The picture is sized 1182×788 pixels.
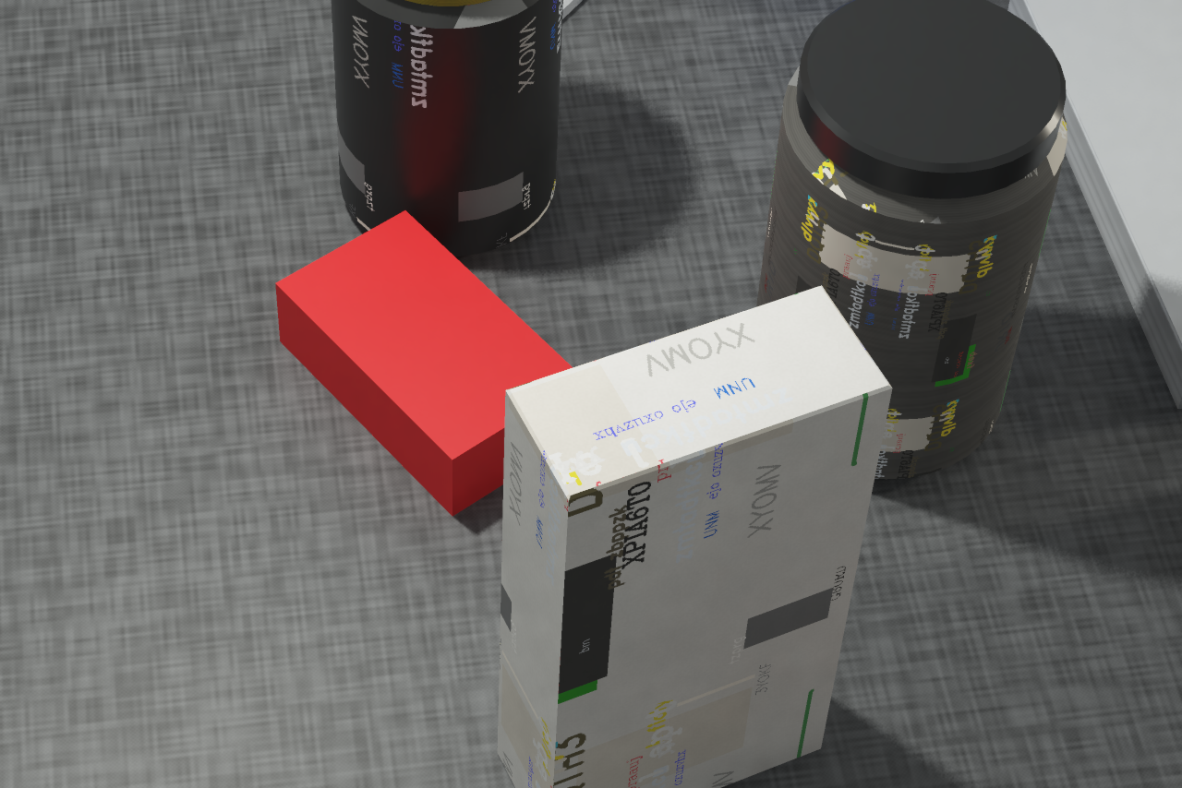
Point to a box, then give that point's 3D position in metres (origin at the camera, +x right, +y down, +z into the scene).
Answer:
(684, 550), at (0.025, 0.042, 0.704)

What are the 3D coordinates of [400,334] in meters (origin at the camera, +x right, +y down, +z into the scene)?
(-0.064, -0.020, 0.888)

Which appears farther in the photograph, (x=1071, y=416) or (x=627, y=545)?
(x=1071, y=416)

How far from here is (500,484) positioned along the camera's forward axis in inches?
34.90

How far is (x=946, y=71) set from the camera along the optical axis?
0.805 meters

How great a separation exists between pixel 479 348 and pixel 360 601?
0.312 feet

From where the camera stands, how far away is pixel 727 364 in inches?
27.24

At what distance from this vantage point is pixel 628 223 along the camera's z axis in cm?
96.6

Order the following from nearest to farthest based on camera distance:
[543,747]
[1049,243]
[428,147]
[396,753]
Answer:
1. [543,747]
2. [396,753]
3. [428,147]
4. [1049,243]

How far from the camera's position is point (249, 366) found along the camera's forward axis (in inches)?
36.07

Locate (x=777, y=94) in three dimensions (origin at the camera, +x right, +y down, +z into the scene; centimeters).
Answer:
(7.1, -11.5, 101.3)

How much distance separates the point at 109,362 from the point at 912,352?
27.9 cm

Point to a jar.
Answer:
[921,204]

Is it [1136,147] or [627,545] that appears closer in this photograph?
[627,545]

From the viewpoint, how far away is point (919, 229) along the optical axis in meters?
0.794

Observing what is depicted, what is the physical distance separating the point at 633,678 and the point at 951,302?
167mm

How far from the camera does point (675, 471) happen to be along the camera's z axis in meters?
0.674

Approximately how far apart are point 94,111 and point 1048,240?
1.173 feet

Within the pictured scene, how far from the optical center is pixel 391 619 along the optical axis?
851mm
